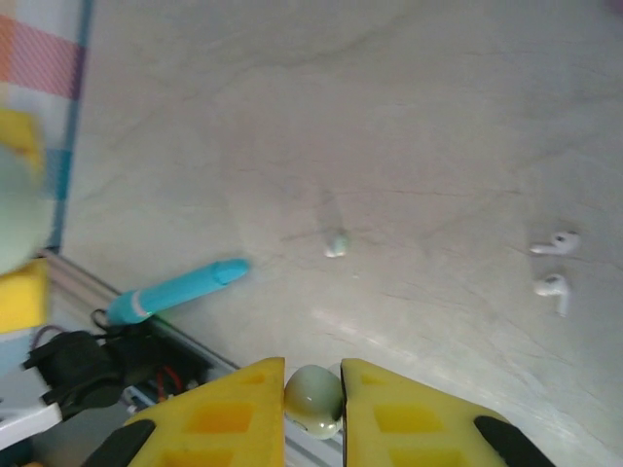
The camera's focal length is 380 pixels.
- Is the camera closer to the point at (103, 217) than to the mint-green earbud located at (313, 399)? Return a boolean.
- False
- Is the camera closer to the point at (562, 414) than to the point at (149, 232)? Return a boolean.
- True
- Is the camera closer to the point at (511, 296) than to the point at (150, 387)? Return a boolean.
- True
